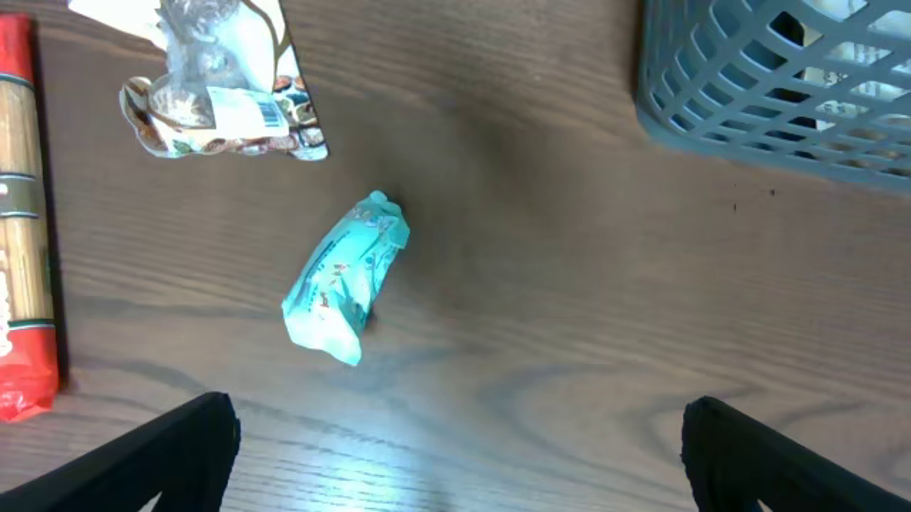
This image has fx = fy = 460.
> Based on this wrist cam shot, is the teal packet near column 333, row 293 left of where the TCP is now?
yes
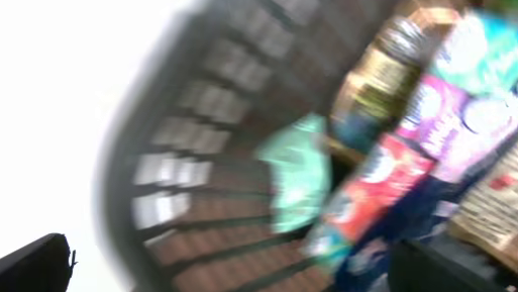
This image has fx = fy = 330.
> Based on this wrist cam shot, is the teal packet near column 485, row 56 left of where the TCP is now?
no
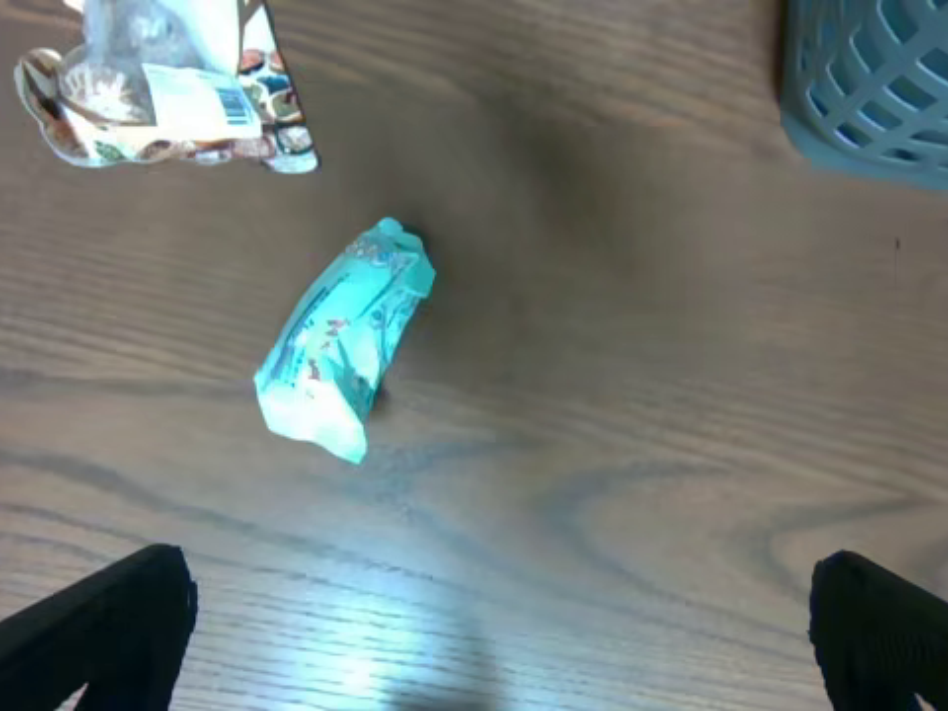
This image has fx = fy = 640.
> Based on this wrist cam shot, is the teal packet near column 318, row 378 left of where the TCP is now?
yes
